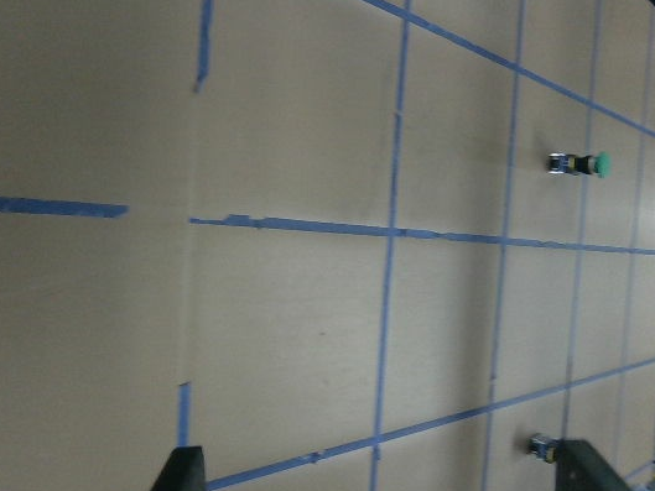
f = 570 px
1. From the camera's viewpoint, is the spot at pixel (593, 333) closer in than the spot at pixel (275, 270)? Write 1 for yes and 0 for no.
0
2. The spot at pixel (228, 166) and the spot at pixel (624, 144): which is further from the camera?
That would be the spot at pixel (624, 144).
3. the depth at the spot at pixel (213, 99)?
It's 0.483 m away.
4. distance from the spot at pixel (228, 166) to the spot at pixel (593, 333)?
Estimated: 0.817 m.
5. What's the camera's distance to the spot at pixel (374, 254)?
Roughly 0.634 m.
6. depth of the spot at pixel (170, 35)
0.453 m.
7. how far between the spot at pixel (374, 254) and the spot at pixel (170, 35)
About 0.307 m apart.
